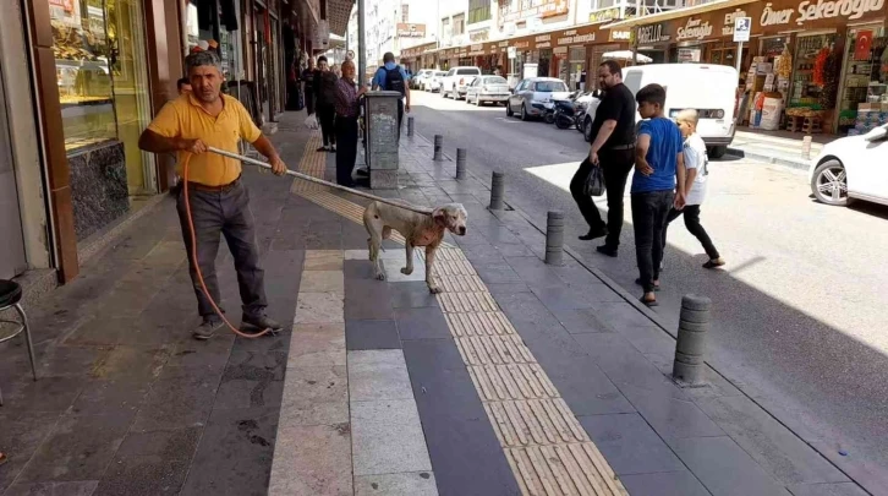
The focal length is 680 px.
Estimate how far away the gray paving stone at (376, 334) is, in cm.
472.3
